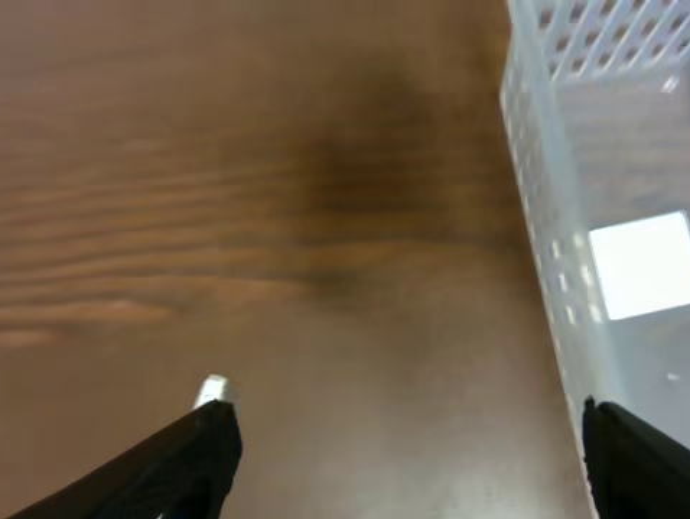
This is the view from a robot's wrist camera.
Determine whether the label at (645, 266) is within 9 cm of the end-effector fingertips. no
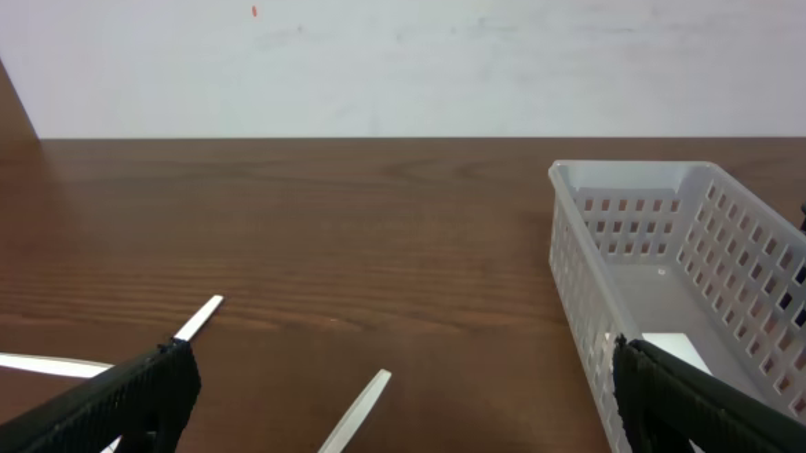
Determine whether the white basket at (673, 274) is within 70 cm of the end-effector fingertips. yes
